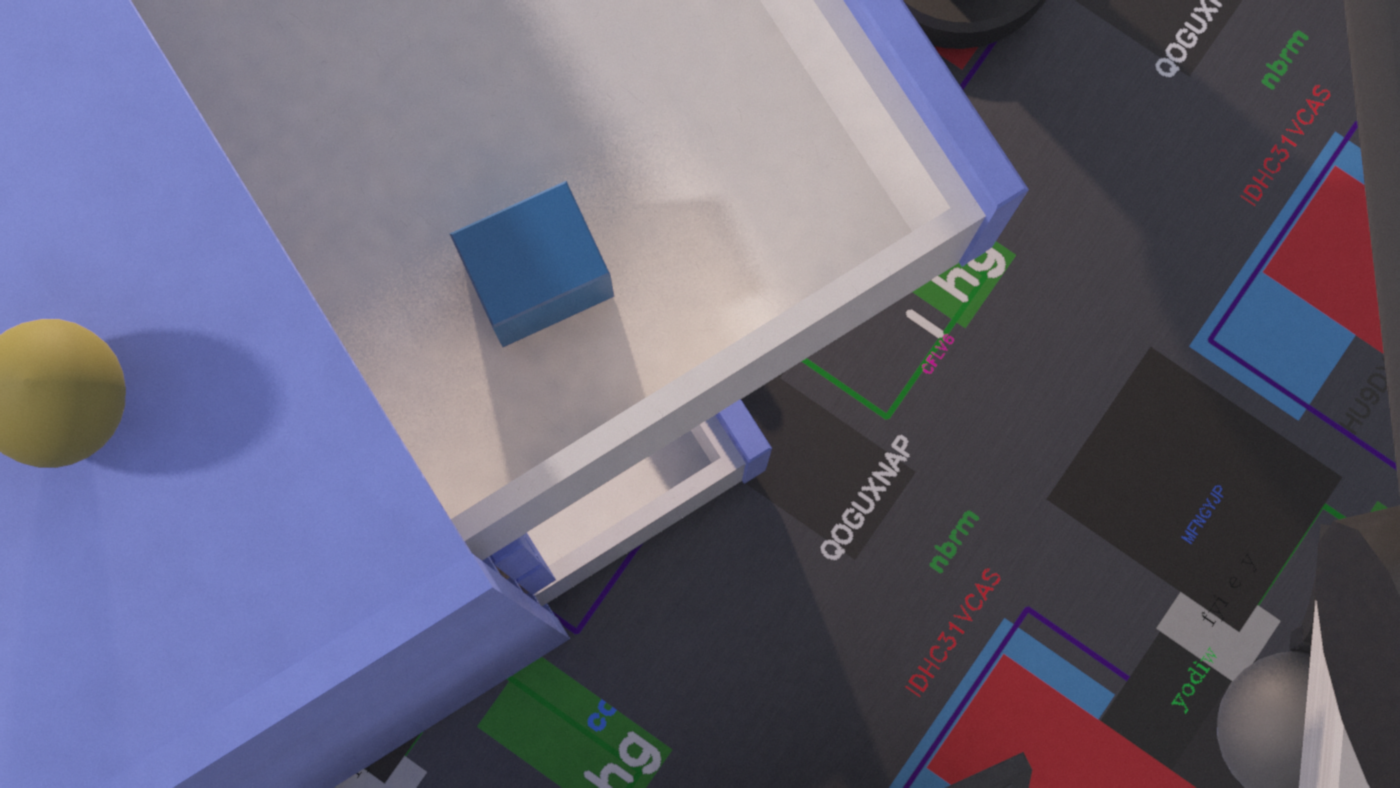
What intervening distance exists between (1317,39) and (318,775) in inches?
23.91

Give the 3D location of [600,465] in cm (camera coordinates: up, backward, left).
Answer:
(-2.3, -72.1, 3.2)

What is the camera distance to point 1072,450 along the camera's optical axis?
1107 mm

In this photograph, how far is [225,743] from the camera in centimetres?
65.6

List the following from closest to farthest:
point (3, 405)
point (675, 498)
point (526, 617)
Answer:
point (3, 405), point (526, 617), point (675, 498)

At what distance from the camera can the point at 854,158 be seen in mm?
787

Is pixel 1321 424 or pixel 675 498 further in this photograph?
pixel 1321 424

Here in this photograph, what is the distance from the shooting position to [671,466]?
1.087 m

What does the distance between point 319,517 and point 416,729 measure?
396mm

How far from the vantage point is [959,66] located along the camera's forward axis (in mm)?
1134

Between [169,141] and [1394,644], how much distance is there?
0.383m

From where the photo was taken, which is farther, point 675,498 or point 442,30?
point 675,498

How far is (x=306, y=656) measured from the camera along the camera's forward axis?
660 mm

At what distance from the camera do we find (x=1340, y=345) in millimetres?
1115

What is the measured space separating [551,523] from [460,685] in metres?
0.149

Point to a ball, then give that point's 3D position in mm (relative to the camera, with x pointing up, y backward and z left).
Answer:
(57,393), at (0, -630, 178)

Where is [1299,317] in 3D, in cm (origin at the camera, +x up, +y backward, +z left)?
(3.8, -111.6, -29.5)

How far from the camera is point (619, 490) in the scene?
42.74 inches
